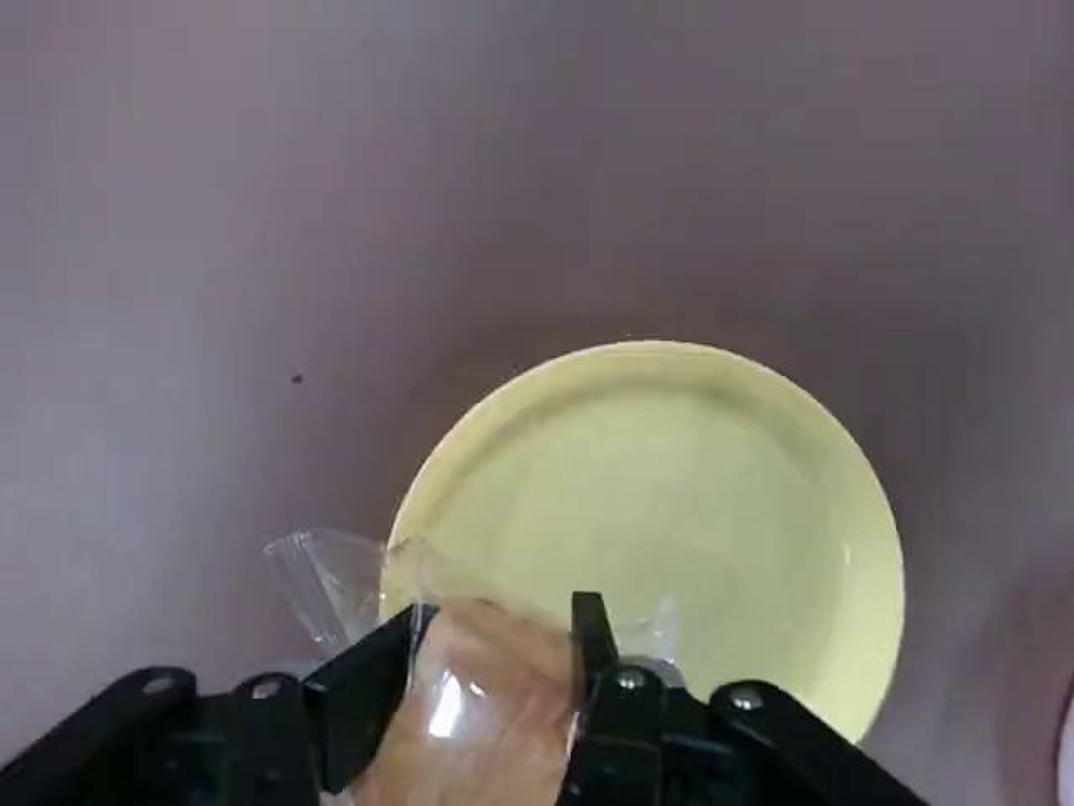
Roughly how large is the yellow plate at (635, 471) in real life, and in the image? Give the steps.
Actual size ~ 17.2 cm
Edges: (477, 404), (902, 617)
Size in pixels = sqrt((902 - 477)**2 + (617 - 404)**2) = 475 px
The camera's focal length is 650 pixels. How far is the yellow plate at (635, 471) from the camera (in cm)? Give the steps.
Distance from the camera = focal length * actual size / size in pixels = 650 * 17.2 / 475 = 23.5 cm
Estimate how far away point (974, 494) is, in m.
0.253
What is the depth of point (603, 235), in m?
0.238
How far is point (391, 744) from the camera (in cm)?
11.9
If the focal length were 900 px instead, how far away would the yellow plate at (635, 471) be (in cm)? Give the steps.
Distance from the camera = focal length * actual size / size in pixels = 900 * 17.2 / 475 = 32.6 cm
